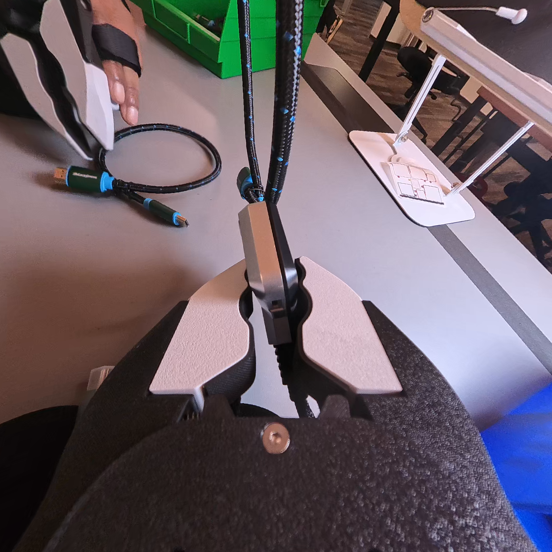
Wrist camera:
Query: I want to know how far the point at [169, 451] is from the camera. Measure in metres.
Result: I'd estimate 0.047 metres.
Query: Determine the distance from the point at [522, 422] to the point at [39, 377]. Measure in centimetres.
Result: roughly 36.2 centimetres
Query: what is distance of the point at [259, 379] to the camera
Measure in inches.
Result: Maybe 7.0 inches.
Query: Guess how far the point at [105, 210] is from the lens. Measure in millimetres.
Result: I'd say 214 millimetres.
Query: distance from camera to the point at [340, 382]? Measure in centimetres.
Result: About 6.5 centimetres from the camera.
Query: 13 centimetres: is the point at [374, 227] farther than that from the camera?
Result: Yes.
